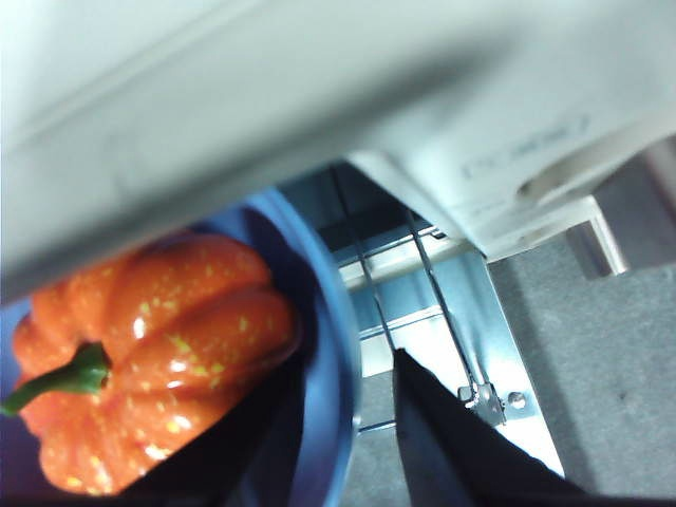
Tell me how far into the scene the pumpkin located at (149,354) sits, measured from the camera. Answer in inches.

About 4.3 inches.

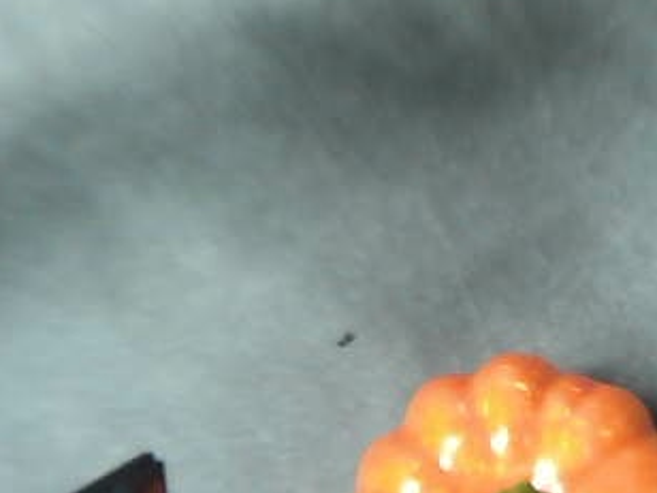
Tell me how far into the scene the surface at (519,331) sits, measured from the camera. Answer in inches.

About 10.5 inches.

